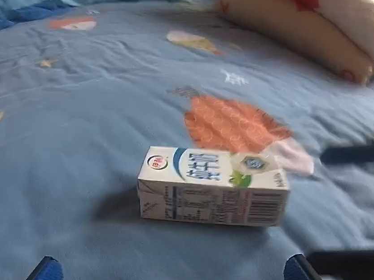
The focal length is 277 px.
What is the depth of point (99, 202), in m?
0.221
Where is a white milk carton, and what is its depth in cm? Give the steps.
Pixel: (213, 192)
Endpoints: (137, 180), (289, 193)
Size in pixels = √((289 - 137)² + (193 - 180)²) = 153 px
True size ≈ 11.0 cm
Distance = focal length × true size / size in pixels = 277 × 11.0 / 153 = 19.9 cm
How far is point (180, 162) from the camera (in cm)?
21.3
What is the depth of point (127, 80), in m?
0.388
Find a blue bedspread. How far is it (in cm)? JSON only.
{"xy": [37, 161], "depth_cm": 24.5}
